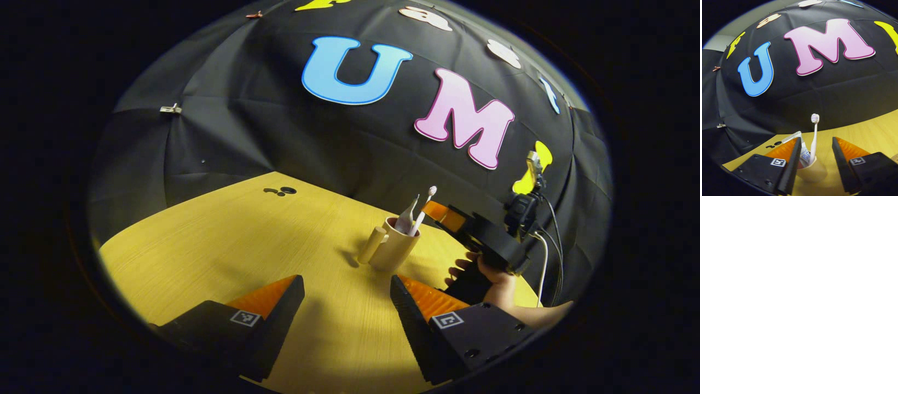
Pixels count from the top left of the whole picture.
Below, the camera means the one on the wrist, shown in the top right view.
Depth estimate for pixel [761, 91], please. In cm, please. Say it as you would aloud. forty-six centimetres
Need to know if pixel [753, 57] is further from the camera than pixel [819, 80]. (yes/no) yes
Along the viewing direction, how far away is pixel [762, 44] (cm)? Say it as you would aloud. thirty-nine centimetres
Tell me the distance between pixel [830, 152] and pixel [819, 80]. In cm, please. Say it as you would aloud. thirty-four centimetres
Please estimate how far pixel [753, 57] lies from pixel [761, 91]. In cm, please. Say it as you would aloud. twenty-five centimetres
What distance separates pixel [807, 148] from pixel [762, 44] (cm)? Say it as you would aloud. sixty-eight centimetres
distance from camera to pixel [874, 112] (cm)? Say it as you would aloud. thirty centimetres
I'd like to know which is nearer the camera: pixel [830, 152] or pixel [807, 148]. pixel [830, 152]
